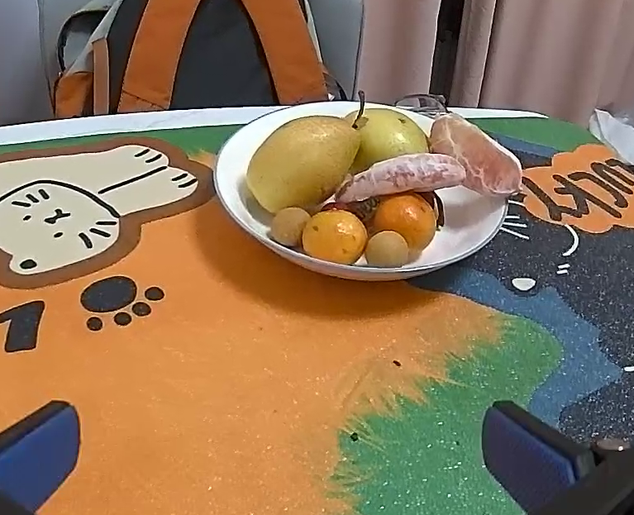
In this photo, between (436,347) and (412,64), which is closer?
(436,347)

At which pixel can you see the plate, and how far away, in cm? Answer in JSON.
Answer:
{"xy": [480, 225], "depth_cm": 41.9}

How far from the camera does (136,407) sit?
32.3 cm

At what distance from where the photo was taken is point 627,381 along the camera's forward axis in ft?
1.160

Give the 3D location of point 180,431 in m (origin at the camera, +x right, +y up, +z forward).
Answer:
(-0.072, -0.093, 0.315)

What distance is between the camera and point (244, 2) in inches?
30.30

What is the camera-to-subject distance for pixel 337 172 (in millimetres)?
418

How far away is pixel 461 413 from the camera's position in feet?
1.096

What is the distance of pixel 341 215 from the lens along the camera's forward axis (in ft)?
1.275

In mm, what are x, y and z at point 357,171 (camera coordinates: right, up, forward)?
(29, 62, 440)

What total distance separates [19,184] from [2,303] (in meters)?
0.142

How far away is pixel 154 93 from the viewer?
2.386 ft

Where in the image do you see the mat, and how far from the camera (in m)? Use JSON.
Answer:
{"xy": [207, 371], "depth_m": 0.346}

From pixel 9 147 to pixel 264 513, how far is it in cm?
41.6

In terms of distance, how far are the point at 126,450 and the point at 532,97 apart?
1874 millimetres

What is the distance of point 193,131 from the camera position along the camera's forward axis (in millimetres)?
541

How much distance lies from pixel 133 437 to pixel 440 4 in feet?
5.348

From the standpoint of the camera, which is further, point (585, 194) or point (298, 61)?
point (298, 61)

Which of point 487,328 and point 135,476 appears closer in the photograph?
point 135,476
